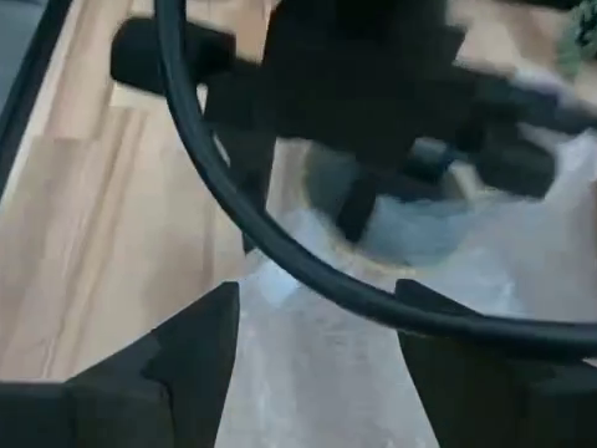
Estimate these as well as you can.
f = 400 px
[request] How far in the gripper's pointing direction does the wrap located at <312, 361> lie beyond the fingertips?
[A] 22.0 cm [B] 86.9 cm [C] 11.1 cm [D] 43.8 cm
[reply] C
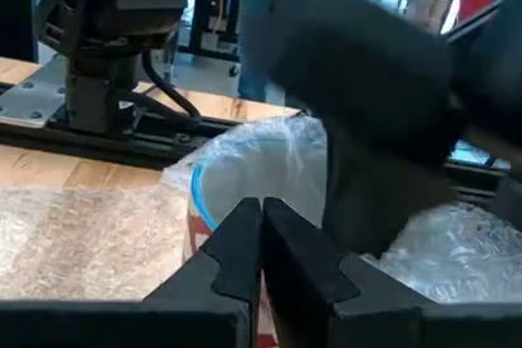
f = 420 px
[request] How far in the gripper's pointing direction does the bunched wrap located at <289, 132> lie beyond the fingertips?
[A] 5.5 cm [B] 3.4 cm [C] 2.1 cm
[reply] A
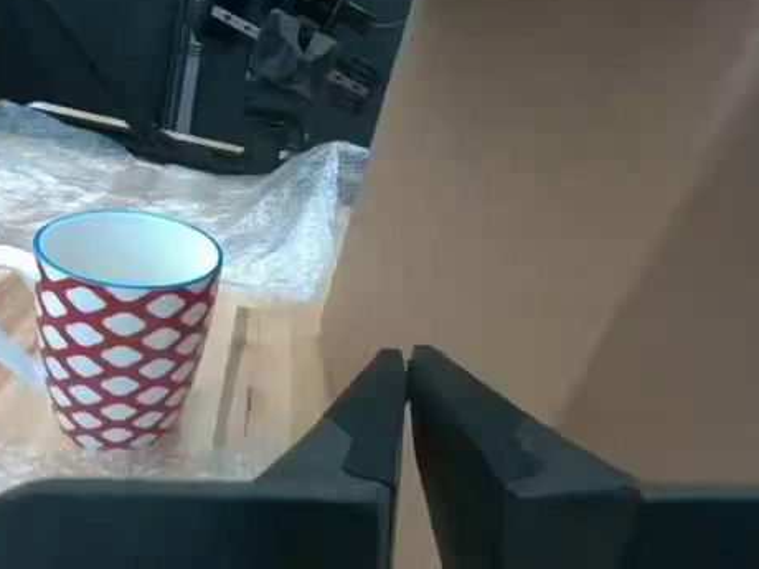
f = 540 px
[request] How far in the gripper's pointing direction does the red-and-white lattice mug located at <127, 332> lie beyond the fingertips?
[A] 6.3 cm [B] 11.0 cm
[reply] B
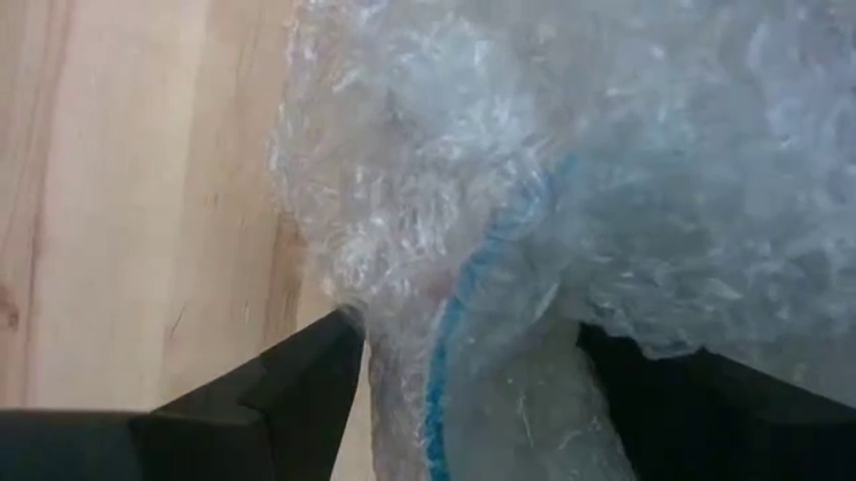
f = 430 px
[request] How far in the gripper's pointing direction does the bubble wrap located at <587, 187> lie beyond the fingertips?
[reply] 0.5 cm
